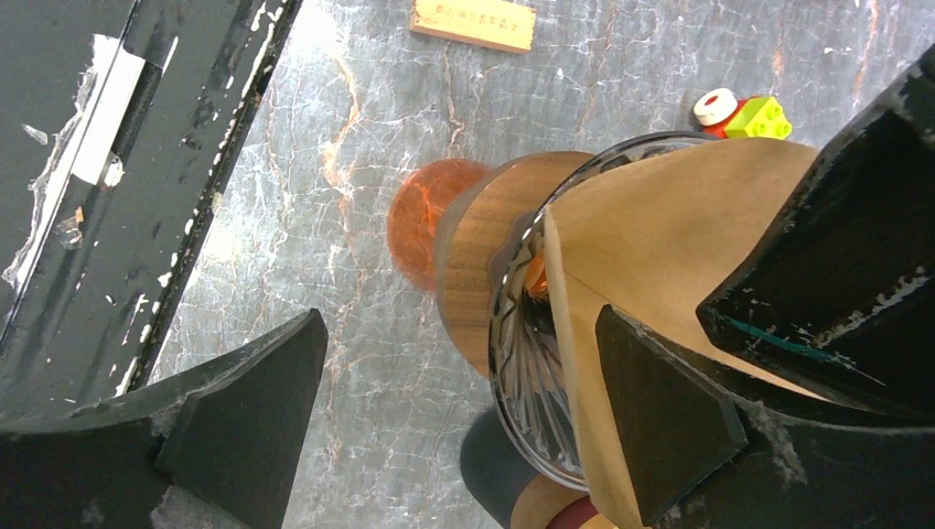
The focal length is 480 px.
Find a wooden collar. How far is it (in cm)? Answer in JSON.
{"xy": [480, 248], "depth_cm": 17.4}
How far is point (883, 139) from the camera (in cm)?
7.2
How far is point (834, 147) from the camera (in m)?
0.08
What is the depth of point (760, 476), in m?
0.07
